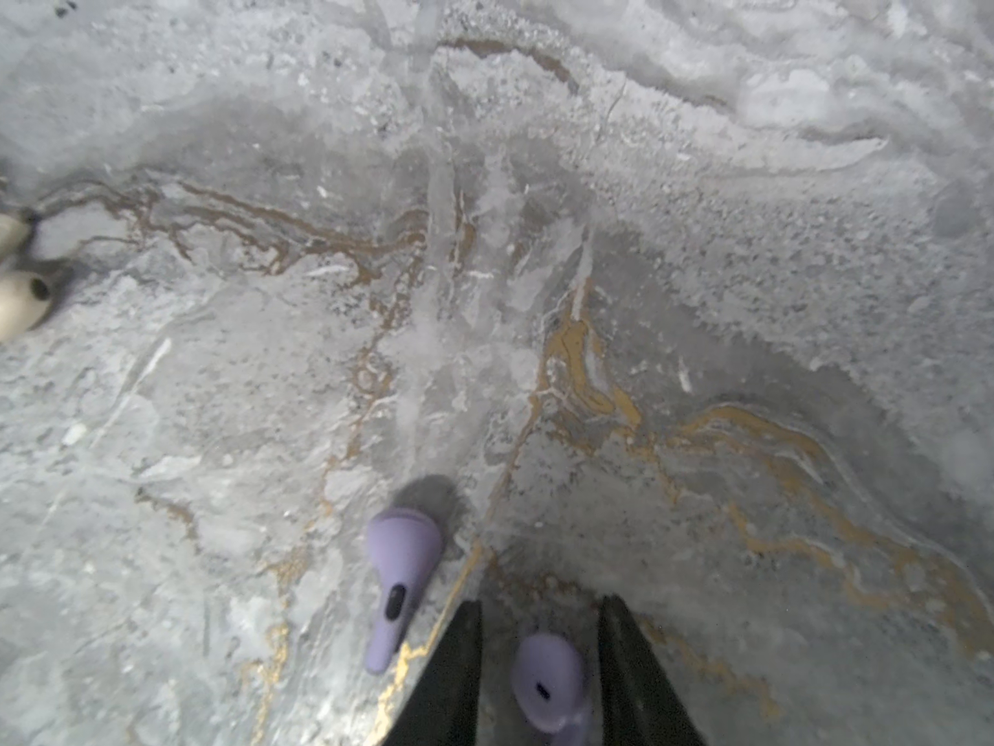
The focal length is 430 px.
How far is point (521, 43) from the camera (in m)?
0.117
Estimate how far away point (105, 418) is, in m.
0.107
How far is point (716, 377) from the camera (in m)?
0.105
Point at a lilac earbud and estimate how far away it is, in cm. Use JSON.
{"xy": [547, 673], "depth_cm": 9.4}
